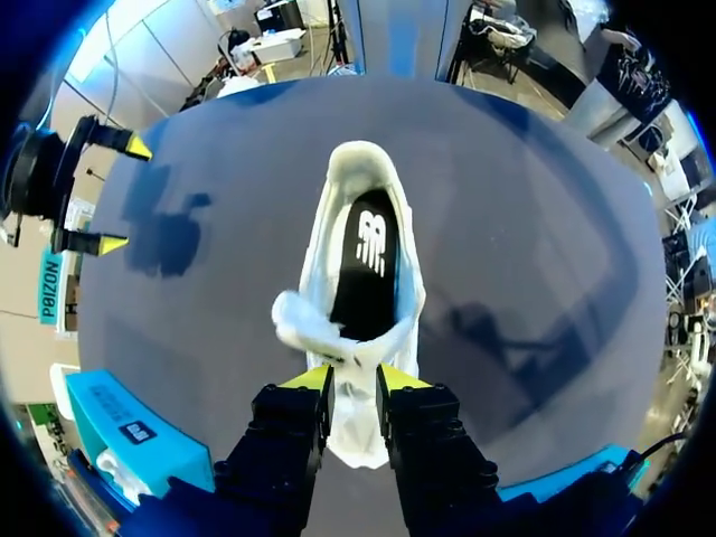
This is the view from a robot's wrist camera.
Is point (464, 131) or is point (543, 254) the farther one from the camera?
point (464, 131)
How far is point (470, 253) from me, looking through this camera (centimetres)? Digits only.
24.5
camera to point (436, 288) distance pls
In centimetres, please. Digits only.
24.3
What distance is point (423, 201) from the camera at (centimetres)? Digits only.
26.0
At what distance from the camera does point (323, 469) appear (centimetres)? Digits only.
21.8
